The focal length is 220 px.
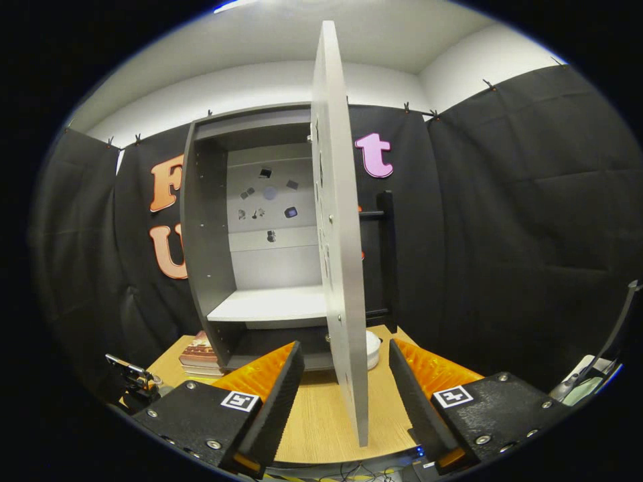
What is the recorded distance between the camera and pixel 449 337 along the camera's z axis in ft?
3.106

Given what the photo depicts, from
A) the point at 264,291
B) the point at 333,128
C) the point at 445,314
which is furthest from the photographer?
the point at 445,314

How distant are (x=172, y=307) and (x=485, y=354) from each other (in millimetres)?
1626

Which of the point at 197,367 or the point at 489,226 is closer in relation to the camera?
the point at 197,367

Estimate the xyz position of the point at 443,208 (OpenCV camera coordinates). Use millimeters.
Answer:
(639, -201, 1001)

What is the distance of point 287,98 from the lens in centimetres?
115.2

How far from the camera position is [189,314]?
34.51 inches

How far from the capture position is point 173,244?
0.846 meters

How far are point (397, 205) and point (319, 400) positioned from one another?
36.67 inches

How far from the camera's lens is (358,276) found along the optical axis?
0.141 m

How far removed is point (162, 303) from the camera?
840 mm

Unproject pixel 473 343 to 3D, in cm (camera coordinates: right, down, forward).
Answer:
(78.3, 61.4, 79.8)

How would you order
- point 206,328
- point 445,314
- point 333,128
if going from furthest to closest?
point 445,314 > point 206,328 > point 333,128

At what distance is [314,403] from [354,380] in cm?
48.7

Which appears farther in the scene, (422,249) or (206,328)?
(422,249)

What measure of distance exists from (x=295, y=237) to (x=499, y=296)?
951 millimetres

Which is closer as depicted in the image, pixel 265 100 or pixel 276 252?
pixel 276 252

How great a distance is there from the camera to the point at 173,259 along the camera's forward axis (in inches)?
33.48

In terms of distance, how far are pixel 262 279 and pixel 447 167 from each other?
3.559 feet

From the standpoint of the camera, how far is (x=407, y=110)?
96.1cm

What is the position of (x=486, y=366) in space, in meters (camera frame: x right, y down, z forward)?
(0.844, 0.751, 0.690)

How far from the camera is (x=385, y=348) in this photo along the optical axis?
0.690 metres

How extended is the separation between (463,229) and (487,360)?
0.813 metres
